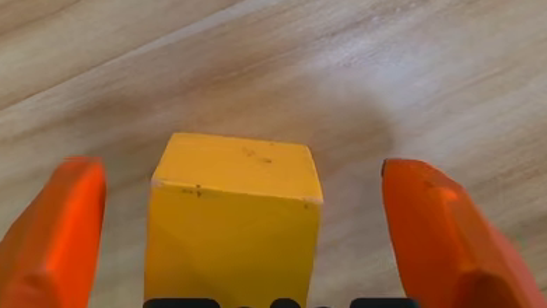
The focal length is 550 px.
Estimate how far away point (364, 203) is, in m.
0.167
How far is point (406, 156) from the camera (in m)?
0.162
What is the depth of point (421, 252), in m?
0.130
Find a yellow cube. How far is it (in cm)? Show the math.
Location: (232, 219)
Opposite edges: (146, 218), (318, 236)
Size in the image = sqrt((318 - 146)^2 + (236 - 218)^2) = 173 px
Real size: about 4.0 cm
Depth = focal length * real size / size in the image = 550 * 4.0 / 173 = 12.7 cm
